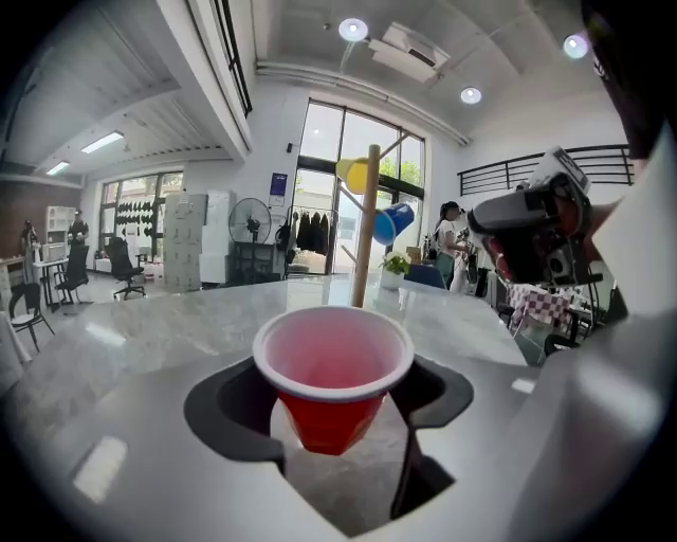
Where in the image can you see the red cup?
(333, 365)

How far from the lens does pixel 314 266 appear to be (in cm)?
380.9

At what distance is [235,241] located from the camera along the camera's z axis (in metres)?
2.639

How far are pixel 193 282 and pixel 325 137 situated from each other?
4.205 meters

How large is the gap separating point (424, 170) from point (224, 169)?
515.5 cm

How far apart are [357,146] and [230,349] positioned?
4564mm

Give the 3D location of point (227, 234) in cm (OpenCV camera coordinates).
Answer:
(-179.0, -55.8, 241.5)

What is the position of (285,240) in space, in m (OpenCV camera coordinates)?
(-0.914, -0.505, 2.964)

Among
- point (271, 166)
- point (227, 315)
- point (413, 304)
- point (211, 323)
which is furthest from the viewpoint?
point (271, 166)

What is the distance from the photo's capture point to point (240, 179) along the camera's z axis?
2676mm

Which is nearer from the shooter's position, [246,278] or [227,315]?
[227,315]

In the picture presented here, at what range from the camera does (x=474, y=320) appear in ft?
1.148

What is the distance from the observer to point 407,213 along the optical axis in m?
0.278

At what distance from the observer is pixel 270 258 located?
300.1 cm

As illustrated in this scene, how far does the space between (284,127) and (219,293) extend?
395.0 centimetres

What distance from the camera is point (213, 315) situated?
0.847 ft

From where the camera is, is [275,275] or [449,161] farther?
[449,161]

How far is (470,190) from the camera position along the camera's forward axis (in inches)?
145.92
